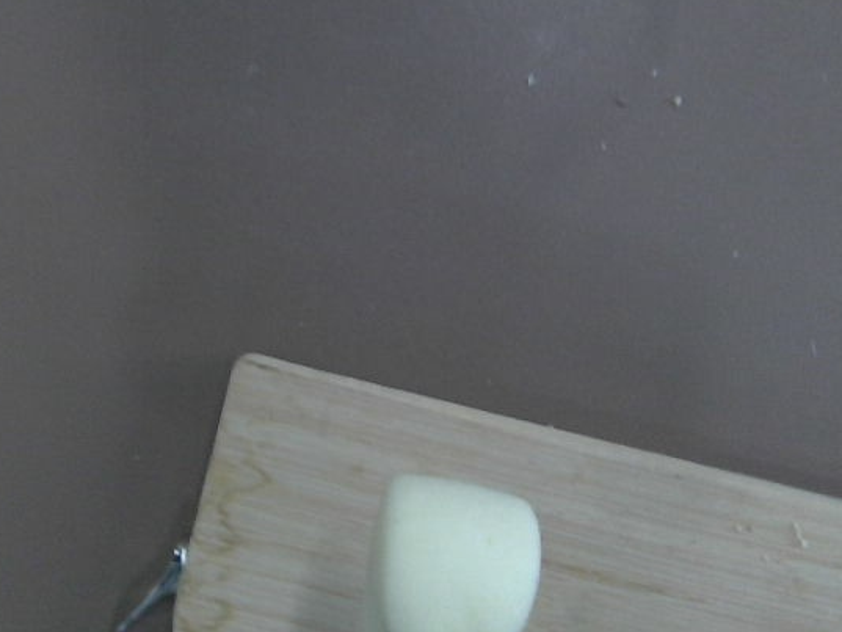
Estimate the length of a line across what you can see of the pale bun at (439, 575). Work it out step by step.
Physical size ≈ 3.5 cm
Opposite edges: (370, 561), (535, 595)
Size in pixels = √((535 - 370)² + (595 - 561)²) = 168 px
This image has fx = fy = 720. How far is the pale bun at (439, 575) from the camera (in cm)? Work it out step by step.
Depth = focal length × physical size / size in pixels = 720 × 3.5 / 168 = 15.0 cm
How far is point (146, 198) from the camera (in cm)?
24.8
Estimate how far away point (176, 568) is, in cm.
23.2
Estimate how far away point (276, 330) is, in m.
0.25
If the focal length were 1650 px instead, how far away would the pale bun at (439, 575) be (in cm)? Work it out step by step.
Depth = focal length × physical size / size in pixels = 1650 × 3.5 / 168 = 34.4 cm
